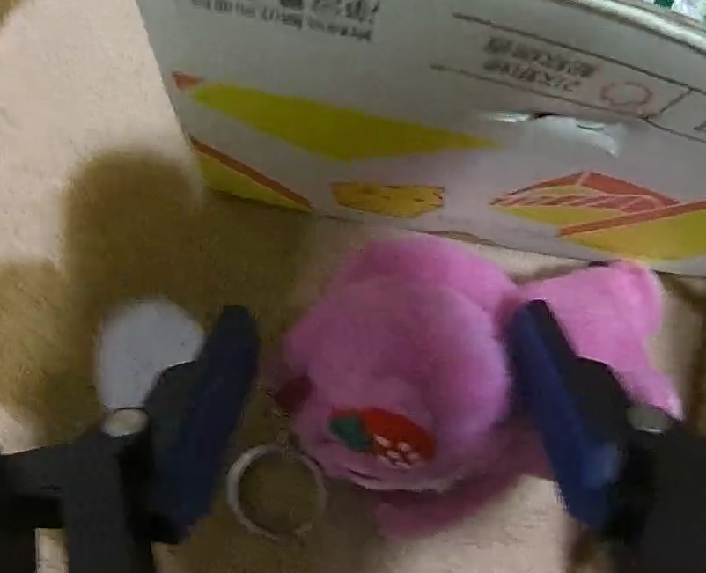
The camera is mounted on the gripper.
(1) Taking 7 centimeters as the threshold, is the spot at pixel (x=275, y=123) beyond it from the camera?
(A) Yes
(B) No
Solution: A
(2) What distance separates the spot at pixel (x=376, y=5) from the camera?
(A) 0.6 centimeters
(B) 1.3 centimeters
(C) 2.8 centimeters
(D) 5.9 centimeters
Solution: D
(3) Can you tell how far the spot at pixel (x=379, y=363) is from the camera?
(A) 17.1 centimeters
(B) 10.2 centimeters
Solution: B
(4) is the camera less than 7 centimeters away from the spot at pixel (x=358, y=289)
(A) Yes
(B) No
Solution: B
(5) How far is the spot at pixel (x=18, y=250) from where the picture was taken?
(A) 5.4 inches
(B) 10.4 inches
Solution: A
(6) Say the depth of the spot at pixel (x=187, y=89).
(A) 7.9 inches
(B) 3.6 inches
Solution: B
